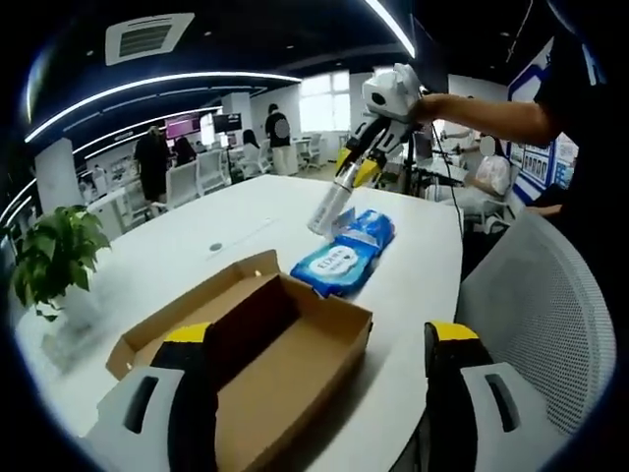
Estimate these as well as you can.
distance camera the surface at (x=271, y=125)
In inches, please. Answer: approx. 123.3 inches
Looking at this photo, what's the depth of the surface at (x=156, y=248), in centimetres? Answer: approx. 54.3 centimetres
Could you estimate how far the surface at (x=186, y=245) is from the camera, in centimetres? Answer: approx. 55.5 centimetres
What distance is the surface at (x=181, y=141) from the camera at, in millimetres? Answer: approx. 2158 millimetres
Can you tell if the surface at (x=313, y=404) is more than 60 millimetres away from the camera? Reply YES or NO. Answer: YES
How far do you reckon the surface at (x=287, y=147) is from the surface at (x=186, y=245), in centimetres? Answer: approx. 341.1 centimetres
